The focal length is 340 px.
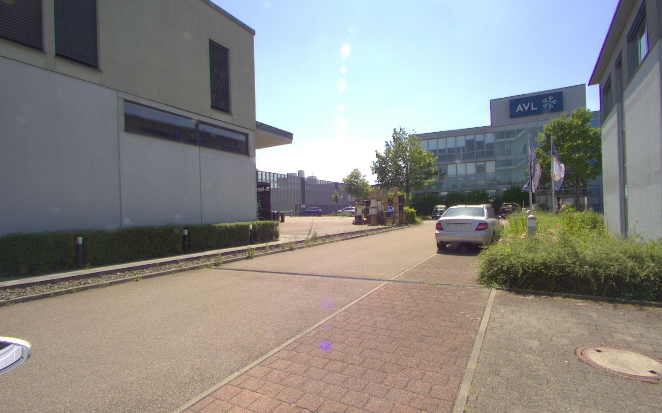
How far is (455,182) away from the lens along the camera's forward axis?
46.0 m

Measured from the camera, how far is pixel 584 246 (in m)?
5.90

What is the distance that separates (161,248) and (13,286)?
4.05m

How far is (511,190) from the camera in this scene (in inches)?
1581

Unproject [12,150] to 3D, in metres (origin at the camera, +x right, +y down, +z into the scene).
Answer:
(-7.50, -1.40, 7.97)

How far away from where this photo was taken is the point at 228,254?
10.7m

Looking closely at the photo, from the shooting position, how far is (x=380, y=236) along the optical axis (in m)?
18.5

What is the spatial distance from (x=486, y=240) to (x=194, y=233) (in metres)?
9.03

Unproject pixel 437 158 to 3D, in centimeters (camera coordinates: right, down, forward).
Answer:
(1222, -609, 3909)

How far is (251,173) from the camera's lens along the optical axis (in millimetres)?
14977

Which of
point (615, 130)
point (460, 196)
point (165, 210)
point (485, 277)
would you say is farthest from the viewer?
point (460, 196)

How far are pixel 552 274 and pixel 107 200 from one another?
11.0 metres

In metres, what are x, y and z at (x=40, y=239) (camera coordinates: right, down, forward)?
(-6.35, 0.55, 7.39)

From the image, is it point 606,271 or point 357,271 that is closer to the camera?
point 606,271

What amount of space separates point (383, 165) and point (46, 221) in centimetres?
3379

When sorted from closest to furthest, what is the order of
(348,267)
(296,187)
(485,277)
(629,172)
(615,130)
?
(485,277) → (348,267) → (629,172) → (615,130) → (296,187)

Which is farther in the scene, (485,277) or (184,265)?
(184,265)

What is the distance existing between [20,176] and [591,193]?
161ft

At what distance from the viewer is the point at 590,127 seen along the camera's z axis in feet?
108

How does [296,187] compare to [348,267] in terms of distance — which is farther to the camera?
[296,187]

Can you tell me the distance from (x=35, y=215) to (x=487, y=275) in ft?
34.2

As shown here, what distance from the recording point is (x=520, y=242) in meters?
6.61

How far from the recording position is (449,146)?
46.5 meters
